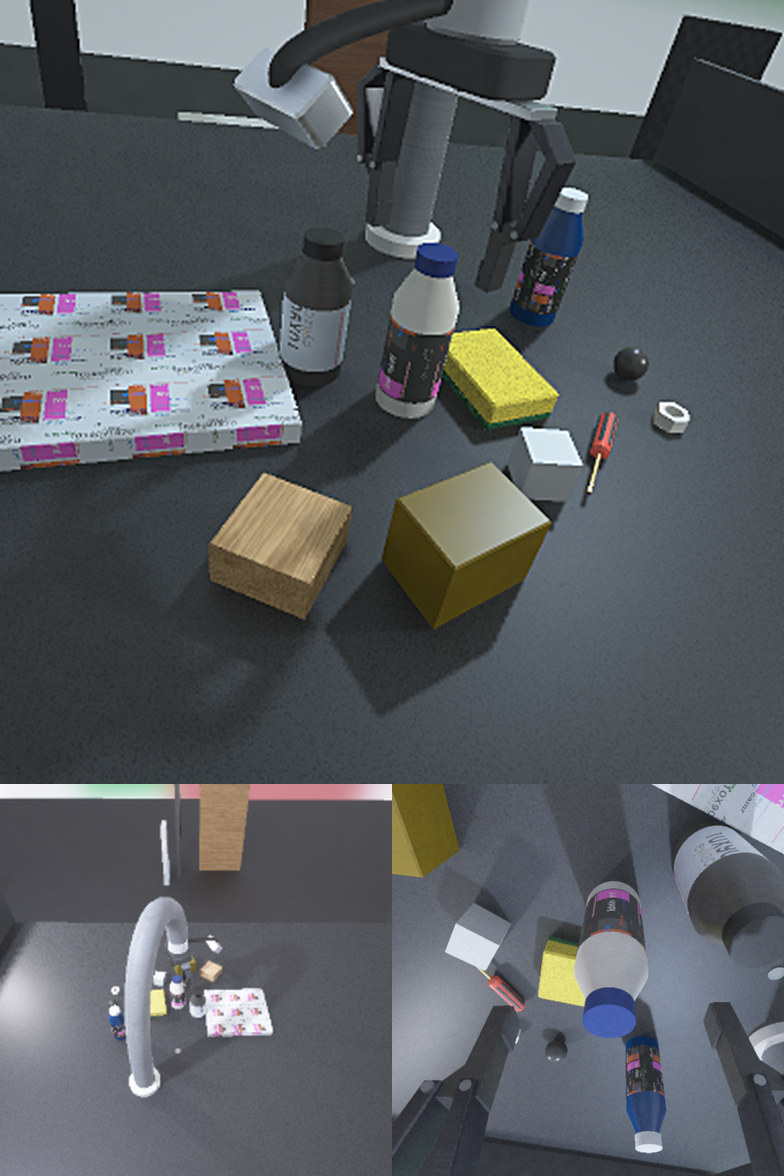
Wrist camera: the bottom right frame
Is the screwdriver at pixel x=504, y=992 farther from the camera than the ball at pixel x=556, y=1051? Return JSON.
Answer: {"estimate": false}
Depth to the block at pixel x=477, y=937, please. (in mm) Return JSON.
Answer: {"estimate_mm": 241}
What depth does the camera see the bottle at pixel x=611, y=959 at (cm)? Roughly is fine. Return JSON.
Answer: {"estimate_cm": 16}
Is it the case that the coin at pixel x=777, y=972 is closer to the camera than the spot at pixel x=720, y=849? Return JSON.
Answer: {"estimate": false}
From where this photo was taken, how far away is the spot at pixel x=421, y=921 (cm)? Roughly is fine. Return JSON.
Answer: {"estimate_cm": 28}
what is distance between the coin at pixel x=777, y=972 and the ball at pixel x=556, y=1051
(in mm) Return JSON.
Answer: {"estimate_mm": 289}
